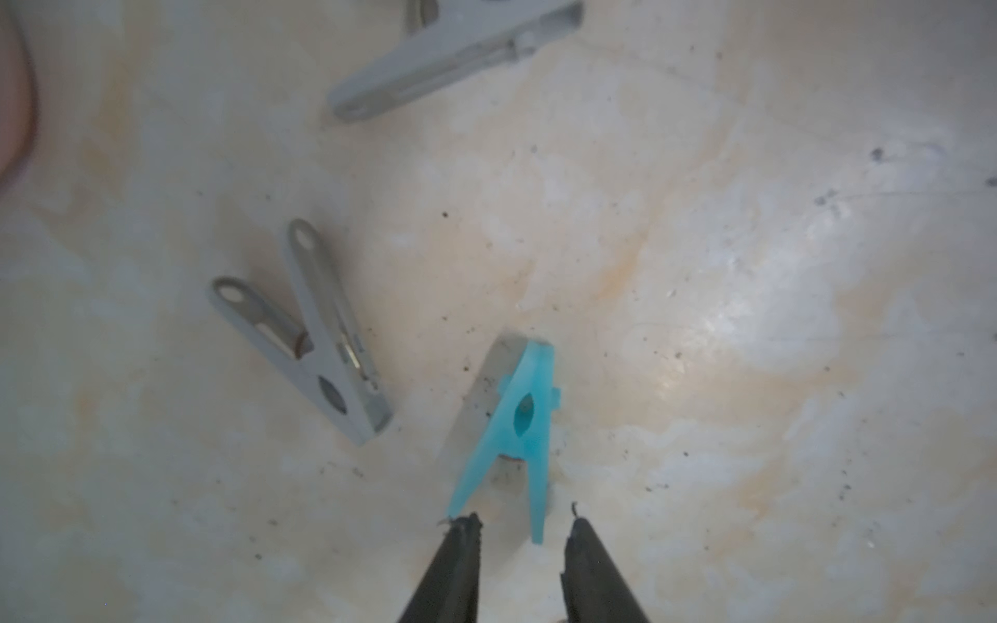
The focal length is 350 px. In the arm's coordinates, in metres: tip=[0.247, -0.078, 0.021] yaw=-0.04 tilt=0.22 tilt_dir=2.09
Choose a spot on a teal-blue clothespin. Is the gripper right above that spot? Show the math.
Teal-blue clothespin: pixel (520, 426)
Going straight down, the gripper lands at: (513, 496)
Offset right in the image: about 0.002 m
Offset up in the image: about 0.026 m
Image right, in the arm's axes = (cos(yaw), sin(yaw)) = (cos(-0.04), sin(-0.04)) = (0.999, -0.040)
Image up, in the arm's axes = (-sin(yaw), cos(yaw)) = (0.040, 0.999)
Move = offset right * image right + offset up * image up = 0.002 * (0.999, -0.040) + 0.026 * (0.040, 0.999) = (0.003, 0.026) m
Goal = tip + move = (0.247, -0.078) + (0.003, 0.026) = (0.250, -0.052) m
Length of the move = sqrt(0.003^2 + 0.026^2) = 0.026 m
Lined up (within 0.02 m)? 0.026 >= 0.02, so no
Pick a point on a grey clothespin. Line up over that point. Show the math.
Grey clothespin: pixel (313, 334)
Going straight down, the gripper lands at: (513, 496)
Offset right in the image: about -0.049 m
Offset up in the image: about 0.049 m
Image right, in the arm's axes = (cos(yaw), sin(yaw)) = (cos(-0.04), sin(-0.04)) = (0.999, -0.040)
Image up, in the arm's axes = (-sin(yaw), cos(yaw)) = (0.040, 0.999)
Move = offset right * image right + offset up * image up = -0.049 * (0.999, -0.040) + 0.049 * (0.040, 0.999) = (-0.047, 0.051) m
Goal = tip + move = (0.247, -0.078) + (-0.047, 0.051) = (0.200, -0.027) m
Length of the move = sqrt((-0.047)^2 + 0.051^2) = 0.069 m
Already lined up (within 0.02 m)? 0.069 >= 0.02, so no
